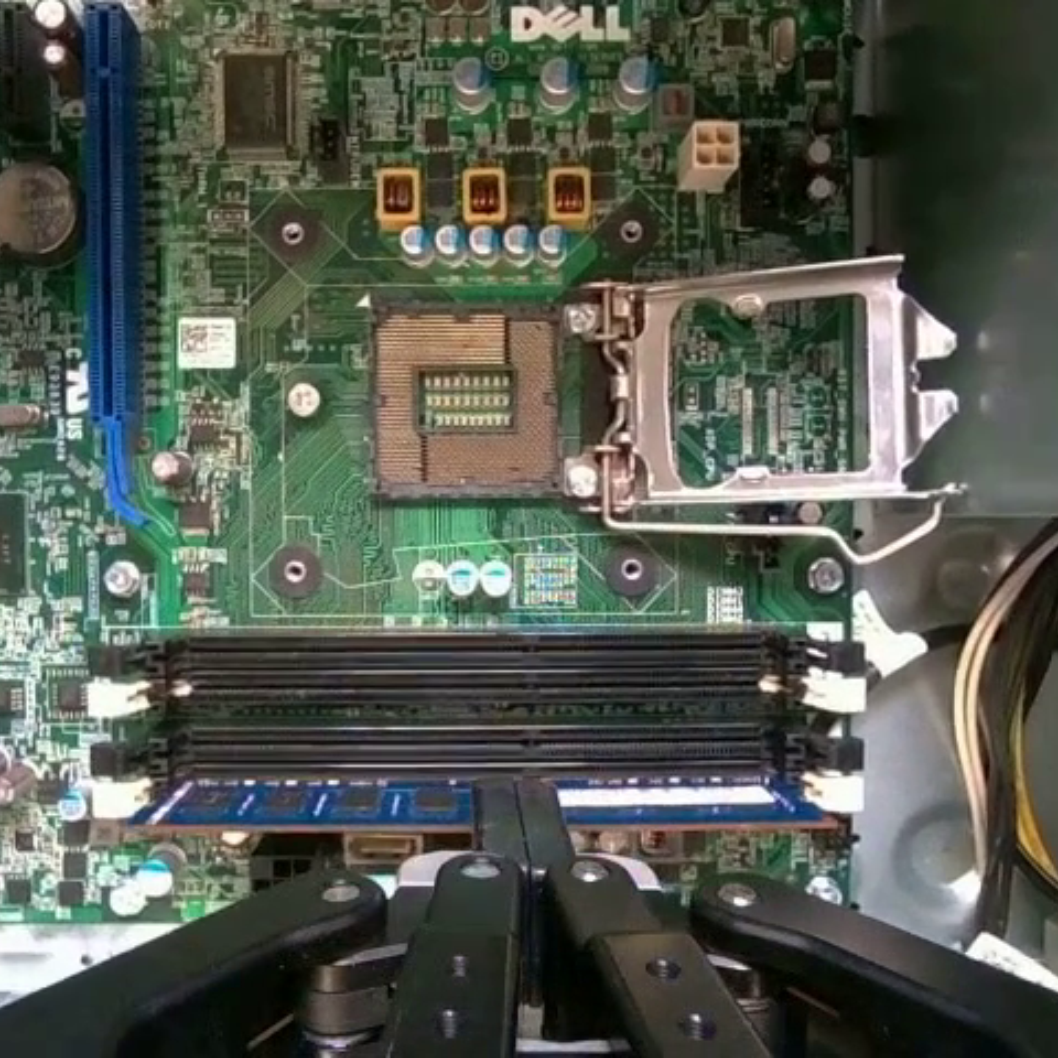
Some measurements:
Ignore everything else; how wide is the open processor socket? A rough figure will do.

4 cm

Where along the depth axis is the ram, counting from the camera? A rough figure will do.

18 cm

